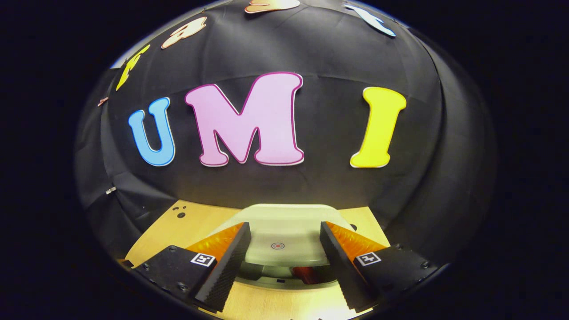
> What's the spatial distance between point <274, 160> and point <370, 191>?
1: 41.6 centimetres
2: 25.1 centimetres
1: 41.6 centimetres
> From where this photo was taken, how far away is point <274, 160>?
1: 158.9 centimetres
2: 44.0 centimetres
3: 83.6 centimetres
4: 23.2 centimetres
2: 44.0 centimetres
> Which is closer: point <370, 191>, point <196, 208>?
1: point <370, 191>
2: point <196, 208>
1: point <370, 191>
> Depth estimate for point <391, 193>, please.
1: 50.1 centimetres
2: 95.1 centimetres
1: 50.1 centimetres
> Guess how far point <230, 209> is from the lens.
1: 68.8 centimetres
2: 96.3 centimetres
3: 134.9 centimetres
1: 68.8 centimetres
